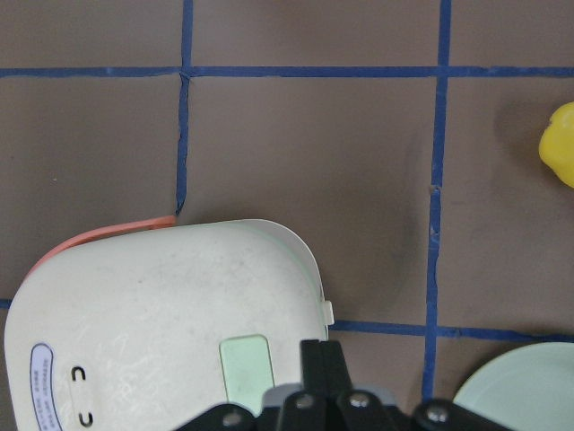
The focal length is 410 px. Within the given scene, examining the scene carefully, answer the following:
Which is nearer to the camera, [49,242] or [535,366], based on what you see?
[535,366]

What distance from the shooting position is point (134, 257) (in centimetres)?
22.6

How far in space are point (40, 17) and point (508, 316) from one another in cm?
54.5

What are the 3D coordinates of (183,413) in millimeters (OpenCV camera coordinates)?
(-58, 106, 219)

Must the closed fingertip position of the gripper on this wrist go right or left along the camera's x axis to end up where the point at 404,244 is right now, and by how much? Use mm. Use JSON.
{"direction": "right", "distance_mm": 94}

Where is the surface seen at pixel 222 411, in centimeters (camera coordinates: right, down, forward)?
(-1.8, 5.1, 10.7)

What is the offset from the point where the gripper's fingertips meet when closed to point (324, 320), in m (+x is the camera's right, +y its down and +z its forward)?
(0.008, 0.005, 0.091)

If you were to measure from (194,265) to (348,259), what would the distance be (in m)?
0.205

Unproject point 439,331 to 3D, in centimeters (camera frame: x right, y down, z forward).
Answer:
(13.8, 11.2, 38.9)

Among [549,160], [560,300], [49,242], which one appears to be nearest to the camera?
[549,160]

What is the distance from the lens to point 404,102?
38.6 centimetres

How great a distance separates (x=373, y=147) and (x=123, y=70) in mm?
260

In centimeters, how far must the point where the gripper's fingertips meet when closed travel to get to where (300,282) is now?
7.6

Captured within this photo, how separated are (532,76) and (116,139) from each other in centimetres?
39.9

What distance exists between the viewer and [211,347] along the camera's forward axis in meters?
0.218

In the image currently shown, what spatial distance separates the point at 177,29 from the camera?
0.407m

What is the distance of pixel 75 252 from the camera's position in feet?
0.786

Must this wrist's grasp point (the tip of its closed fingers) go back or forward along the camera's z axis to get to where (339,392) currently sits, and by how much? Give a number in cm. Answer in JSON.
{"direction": "back", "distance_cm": 3.8}

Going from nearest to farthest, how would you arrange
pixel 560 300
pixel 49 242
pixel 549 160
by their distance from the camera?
pixel 549 160, pixel 560 300, pixel 49 242

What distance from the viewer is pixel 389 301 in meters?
0.393

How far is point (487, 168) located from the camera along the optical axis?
37.9 centimetres

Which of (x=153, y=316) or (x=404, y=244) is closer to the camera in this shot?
(x=153, y=316)

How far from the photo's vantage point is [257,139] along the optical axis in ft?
1.319

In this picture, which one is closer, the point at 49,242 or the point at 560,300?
the point at 560,300

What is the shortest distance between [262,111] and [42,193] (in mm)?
243

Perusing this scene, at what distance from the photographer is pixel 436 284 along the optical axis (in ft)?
1.273
